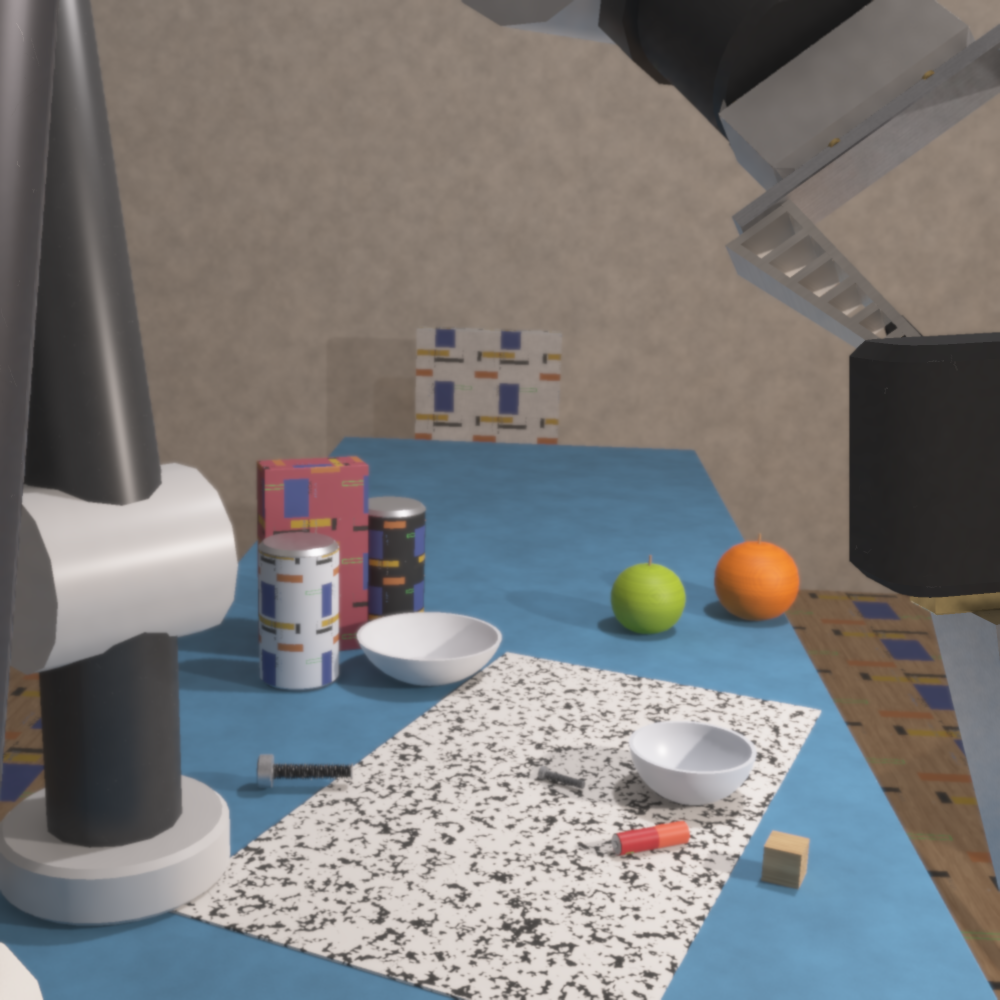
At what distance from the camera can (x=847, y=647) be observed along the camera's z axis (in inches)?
142.56

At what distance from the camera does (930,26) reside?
0.399 metres

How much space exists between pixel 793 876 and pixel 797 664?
0.405 meters

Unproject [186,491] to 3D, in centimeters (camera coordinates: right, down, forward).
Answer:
(-17.9, -0.5, 74.6)

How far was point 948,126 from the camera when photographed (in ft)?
1.332

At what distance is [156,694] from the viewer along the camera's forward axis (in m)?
0.745

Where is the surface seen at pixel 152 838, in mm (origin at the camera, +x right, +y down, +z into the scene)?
(-202, 197, 759)

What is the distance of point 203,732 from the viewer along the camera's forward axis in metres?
0.996

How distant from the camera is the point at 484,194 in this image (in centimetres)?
392.6

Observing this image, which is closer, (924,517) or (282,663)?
(924,517)

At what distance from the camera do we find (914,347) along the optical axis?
24.7 cm

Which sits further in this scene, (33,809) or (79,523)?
(33,809)

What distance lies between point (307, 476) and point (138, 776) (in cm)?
42.6

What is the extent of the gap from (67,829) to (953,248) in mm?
3639

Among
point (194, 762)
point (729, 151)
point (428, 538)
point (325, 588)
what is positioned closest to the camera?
point (194, 762)

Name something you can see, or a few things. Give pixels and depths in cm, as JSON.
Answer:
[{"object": "can", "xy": [395, 556], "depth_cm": 119.6}, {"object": "bowl", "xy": [429, 644], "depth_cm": 116.5}]

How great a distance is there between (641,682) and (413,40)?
3.130 meters

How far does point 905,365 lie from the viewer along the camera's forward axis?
246 millimetres
